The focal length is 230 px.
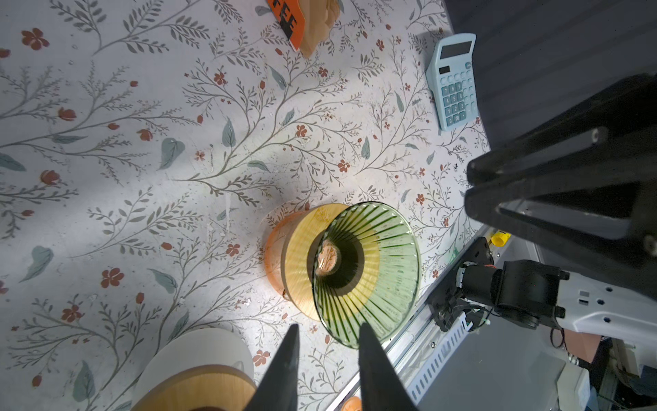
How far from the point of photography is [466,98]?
453mm

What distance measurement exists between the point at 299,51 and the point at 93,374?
15.30 inches

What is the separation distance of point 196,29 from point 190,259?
234 mm

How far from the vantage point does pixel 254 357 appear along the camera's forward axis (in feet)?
0.877

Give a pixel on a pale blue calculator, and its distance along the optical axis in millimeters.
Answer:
(454, 82), 434 millimeters

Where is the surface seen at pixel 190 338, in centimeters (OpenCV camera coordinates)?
(-13.1, 11.7, 21.8)

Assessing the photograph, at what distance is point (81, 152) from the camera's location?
0.677ft

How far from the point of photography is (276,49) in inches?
11.67

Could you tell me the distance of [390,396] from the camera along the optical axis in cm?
6.1

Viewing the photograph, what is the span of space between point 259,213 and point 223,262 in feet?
0.212

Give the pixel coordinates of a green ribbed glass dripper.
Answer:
[369, 274]

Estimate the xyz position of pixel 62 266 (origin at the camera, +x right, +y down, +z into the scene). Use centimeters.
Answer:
(-22.8, 4.9, 19.8)

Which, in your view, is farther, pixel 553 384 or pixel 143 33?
pixel 553 384

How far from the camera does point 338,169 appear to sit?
1.092 feet

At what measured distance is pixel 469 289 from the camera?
0.413 m

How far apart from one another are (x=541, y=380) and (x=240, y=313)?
770 mm

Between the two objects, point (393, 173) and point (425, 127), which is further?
point (425, 127)

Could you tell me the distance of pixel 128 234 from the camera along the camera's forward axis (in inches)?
8.64

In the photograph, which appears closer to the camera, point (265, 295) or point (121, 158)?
point (121, 158)
